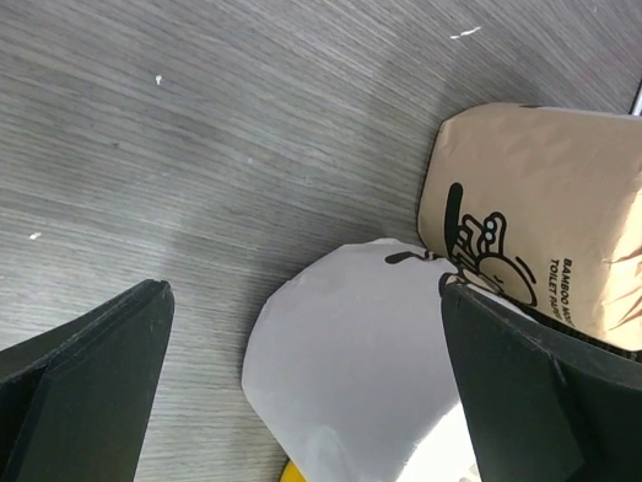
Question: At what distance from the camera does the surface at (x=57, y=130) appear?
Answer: approx. 0.164m

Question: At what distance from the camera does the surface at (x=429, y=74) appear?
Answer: approx. 0.243m

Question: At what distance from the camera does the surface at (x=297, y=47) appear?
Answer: approx. 0.201m

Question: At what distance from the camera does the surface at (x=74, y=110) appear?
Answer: approx. 0.165m

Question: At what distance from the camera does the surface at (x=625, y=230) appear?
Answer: approx. 0.178m

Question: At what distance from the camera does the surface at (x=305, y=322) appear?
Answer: approx. 0.203m

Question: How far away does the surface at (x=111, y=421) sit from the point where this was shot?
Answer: approx. 0.106m

